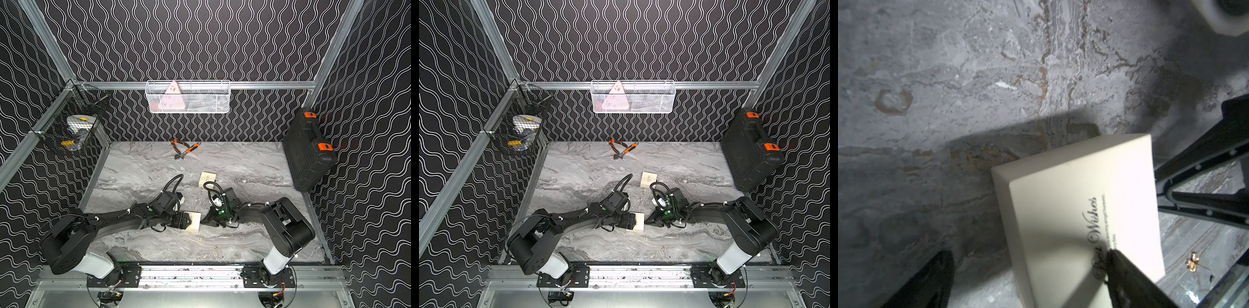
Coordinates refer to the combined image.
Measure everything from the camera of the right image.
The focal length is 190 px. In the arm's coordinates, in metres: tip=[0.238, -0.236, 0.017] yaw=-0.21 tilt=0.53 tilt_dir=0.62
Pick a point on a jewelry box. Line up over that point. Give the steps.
Jewelry box: at (1079, 182)
Spot straight below the gripper: (1029, 262)
Offset right in the image ≈ 0.012 m
Offset up in the image ≈ 0.041 m
Image right, in the arm's axes = (cos(yaw), sin(yaw)) = (cos(-0.21), sin(-0.21)) = (0.978, -0.208)
Image up, in the arm's axes = (-sin(yaw), cos(yaw)) = (0.208, 0.978)
Move = offset right · image right + offset up · image up = 0.012 · (0.978, -0.208) + 0.041 · (0.208, 0.978) = (0.020, 0.038) m
Goal = tip + move = (0.238, -0.236) + (0.020, 0.038) = (0.258, -0.198) m
Length of the move = √(0.020² + 0.038²) = 0.043 m
Lined up before the move (within 0.02 m)? 0.043 ≥ 0.02, so no
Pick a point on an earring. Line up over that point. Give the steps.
Earring: at (1193, 260)
Spot straight below the gripper: (1029, 262)
Offset right in the image ≈ 0.162 m
Offset up in the image ≈ -0.047 m
Image right, in the arm's axes = (cos(yaw), sin(yaw)) = (cos(-0.21), sin(-0.21)) = (0.978, -0.208)
Image up, in the arm's axes = (-sin(yaw), cos(yaw)) = (0.208, 0.978)
Move = offset right · image right + offset up · image up = 0.162 · (0.978, -0.208) + (-0.047) · (0.208, 0.978) = (0.149, -0.080) m
Goal = tip + move = (0.238, -0.236) + (0.149, -0.080) = (0.387, -0.316) m
Length of the move = √(0.149² + (-0.080)²) = 0.169 m
Lined up before the move (within 0.02 m)? 0.169 ≥ 0.02, so no
